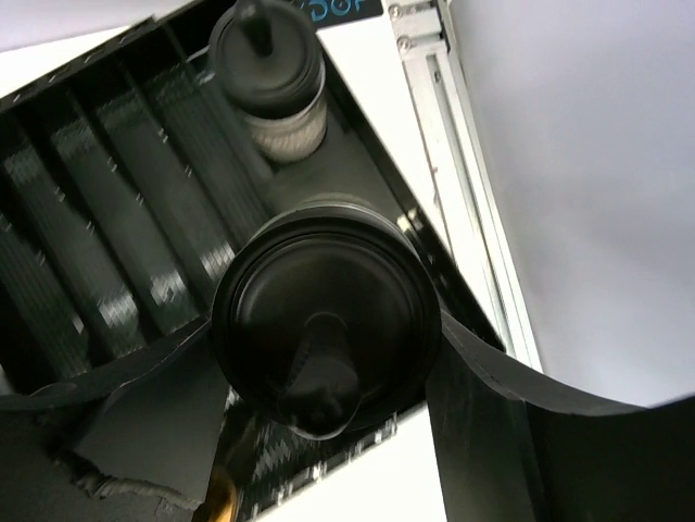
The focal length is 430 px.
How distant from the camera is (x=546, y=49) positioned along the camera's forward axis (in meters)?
0.264

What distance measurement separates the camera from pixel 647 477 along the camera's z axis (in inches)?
1.66

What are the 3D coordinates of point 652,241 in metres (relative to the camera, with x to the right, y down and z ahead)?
(0.158, -0.013, 0.218)

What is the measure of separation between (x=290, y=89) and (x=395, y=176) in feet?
0.340

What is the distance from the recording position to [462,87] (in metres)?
0.373

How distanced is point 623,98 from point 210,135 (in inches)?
10.75

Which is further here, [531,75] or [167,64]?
[167,64]

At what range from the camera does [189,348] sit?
10.2 cm

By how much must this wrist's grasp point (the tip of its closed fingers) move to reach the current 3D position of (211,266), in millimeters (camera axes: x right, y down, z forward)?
(-98, -17, 176)

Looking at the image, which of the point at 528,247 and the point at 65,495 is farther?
the point at 528,247

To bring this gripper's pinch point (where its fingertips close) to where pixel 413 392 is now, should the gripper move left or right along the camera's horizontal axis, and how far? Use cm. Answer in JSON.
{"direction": "right", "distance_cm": 2.5}

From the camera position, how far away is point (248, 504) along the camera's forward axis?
28.4 cm

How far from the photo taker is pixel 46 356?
1.039 ft

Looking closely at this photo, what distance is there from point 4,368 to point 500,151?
402mm

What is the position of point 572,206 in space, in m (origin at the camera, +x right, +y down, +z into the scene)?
(0.147, -0.040, 0.276)

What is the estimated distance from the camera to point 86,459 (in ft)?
0.204

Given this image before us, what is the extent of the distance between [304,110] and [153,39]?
5.38 inches

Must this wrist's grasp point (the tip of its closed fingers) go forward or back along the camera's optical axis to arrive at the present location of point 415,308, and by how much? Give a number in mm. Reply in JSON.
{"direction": "back", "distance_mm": 36}

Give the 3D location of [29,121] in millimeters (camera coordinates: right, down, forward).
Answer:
(-227, -104, 300)

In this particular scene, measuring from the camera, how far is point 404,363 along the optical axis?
117 mm

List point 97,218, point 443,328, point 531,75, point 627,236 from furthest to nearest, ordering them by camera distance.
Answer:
point 97,218 > point 531,75 > point 627,236 > point 443,328

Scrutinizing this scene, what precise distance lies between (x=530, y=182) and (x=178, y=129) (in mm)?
271

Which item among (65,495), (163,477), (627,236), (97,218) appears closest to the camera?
(65,495)

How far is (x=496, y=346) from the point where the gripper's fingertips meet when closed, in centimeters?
18.2

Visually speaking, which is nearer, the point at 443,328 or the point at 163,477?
the point at 163,477

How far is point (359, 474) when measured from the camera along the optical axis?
33.0 cm

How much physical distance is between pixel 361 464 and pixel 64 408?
30.8cm
